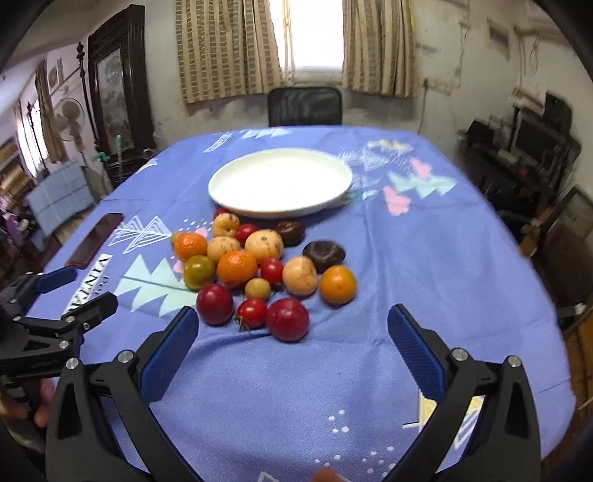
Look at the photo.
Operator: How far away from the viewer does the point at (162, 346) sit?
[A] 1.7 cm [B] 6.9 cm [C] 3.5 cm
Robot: B
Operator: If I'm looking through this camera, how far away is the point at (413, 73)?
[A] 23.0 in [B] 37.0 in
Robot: B
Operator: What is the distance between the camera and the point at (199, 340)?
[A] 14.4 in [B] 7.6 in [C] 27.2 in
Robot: B
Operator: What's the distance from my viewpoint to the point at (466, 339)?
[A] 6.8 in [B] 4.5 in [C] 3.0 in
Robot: A
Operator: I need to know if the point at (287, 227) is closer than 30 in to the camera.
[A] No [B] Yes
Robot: B
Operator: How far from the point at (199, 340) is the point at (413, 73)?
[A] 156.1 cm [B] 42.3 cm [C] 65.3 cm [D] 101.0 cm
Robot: A
